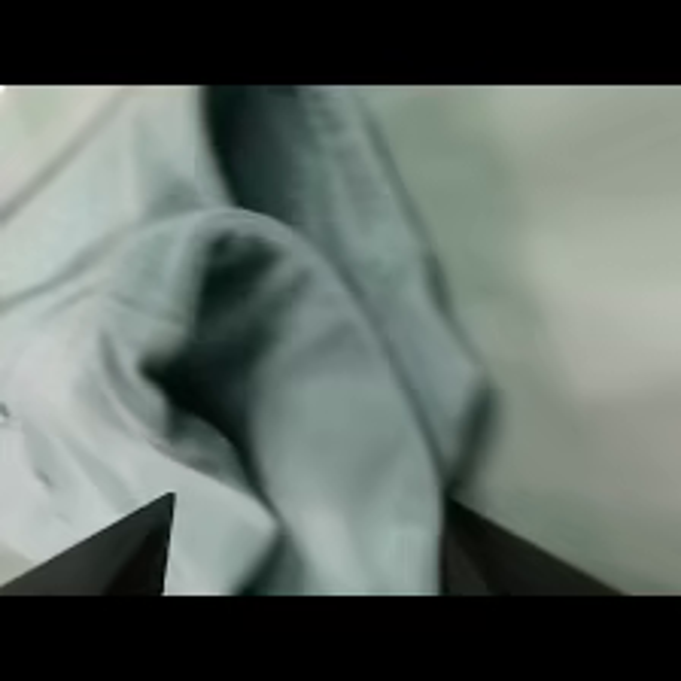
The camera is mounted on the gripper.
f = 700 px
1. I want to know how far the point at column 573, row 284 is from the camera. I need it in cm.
13
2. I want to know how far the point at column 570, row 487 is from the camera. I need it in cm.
15
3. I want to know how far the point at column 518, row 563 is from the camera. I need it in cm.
15
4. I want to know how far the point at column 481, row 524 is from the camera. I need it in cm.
17
